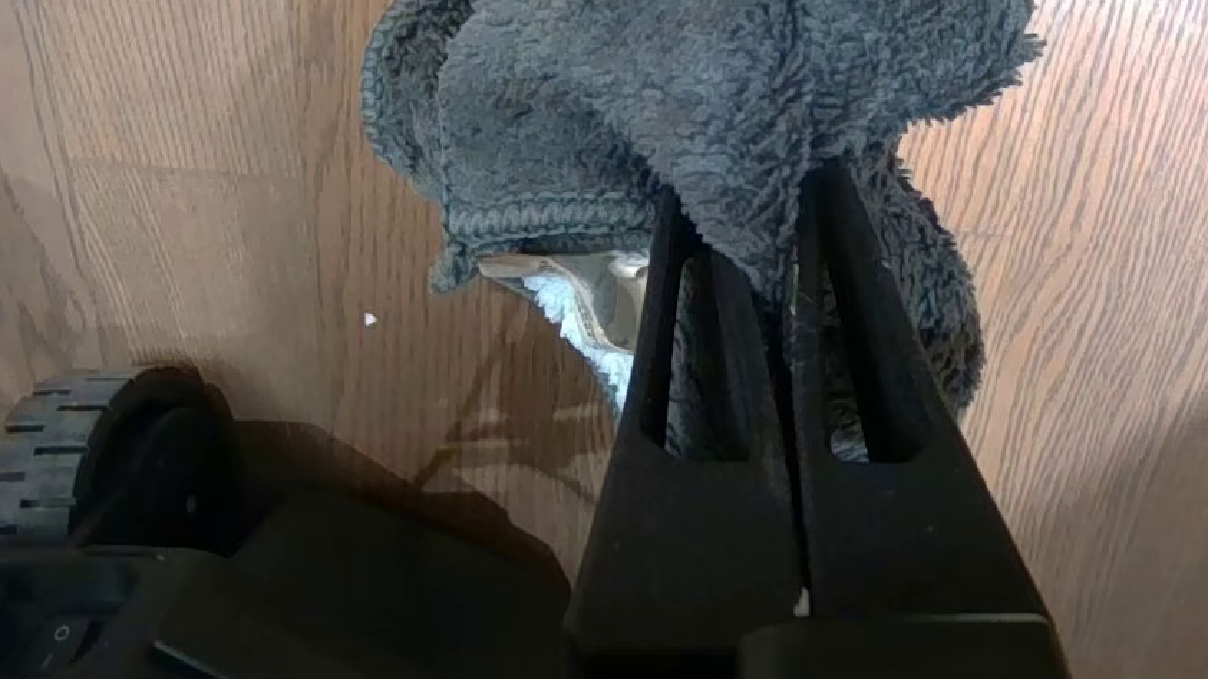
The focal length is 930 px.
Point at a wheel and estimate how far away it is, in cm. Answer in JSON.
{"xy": [63, 455], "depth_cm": 44.5}
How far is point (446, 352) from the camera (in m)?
0.530
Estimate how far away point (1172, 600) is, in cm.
57.7
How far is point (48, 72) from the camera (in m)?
0.475
